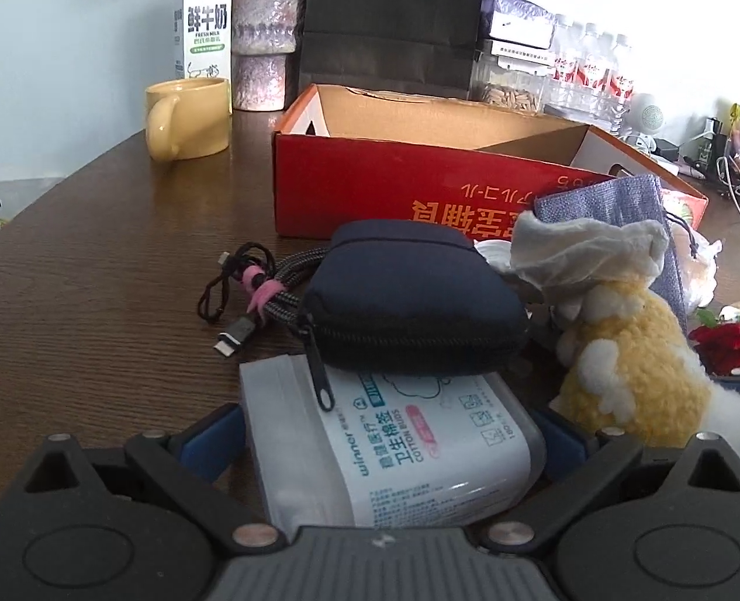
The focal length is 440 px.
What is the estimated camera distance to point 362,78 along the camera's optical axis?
0.595m

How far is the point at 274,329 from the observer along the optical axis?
21.3 centimetres

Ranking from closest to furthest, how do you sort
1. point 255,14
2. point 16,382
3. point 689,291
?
1. point 16,382
2. point 689,291
3. point 255,14

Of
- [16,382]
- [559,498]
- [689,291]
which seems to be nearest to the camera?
[559,498]

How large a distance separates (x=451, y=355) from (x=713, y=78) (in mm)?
982

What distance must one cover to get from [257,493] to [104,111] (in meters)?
0.883

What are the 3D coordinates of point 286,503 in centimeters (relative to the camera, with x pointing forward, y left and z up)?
(10.0, 2.1, -5.1)

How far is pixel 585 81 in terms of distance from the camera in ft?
2.046

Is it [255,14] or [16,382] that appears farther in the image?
[255,14]

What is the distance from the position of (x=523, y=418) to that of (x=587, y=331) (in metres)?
0.053

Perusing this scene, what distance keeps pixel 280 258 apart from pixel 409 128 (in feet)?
0.881

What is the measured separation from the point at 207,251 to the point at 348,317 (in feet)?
0.604

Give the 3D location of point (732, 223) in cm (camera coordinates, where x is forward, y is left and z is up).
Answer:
(47.9, -54.0, 11.6)

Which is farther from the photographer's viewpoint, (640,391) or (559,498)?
(640,391)

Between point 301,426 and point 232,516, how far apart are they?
0.051 meters

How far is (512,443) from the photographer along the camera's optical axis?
0.376 feet

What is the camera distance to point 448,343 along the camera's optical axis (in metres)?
0.123

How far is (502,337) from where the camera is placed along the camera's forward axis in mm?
125

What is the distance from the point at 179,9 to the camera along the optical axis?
0.471 metres

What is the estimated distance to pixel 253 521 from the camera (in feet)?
0.208

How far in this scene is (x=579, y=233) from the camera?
6.01 inches

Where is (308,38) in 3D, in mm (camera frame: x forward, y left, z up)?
(561, 94, 389)

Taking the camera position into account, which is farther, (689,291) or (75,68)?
(75,68)
